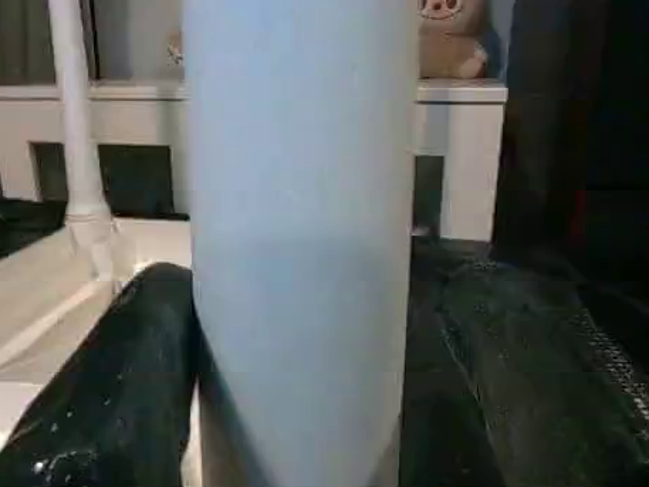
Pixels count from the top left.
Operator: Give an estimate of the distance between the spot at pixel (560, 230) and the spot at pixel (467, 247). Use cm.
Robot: 15.1 cm
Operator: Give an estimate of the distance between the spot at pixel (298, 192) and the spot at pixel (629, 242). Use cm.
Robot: 73.7 cm
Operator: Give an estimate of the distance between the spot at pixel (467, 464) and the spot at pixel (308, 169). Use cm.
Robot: 26.1 cm
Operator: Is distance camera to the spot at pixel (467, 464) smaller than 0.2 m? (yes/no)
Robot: No
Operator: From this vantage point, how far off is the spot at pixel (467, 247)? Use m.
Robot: 0.683 m
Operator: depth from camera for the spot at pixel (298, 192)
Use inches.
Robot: 3.2 in
